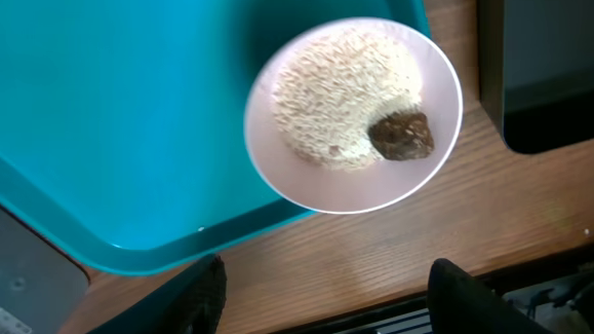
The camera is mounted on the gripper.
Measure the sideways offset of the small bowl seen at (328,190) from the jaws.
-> 0.1 cm to the right
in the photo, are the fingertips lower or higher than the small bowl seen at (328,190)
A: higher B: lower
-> B
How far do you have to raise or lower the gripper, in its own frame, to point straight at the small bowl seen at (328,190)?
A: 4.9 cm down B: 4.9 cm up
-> A
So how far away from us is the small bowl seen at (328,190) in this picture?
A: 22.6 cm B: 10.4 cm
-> A
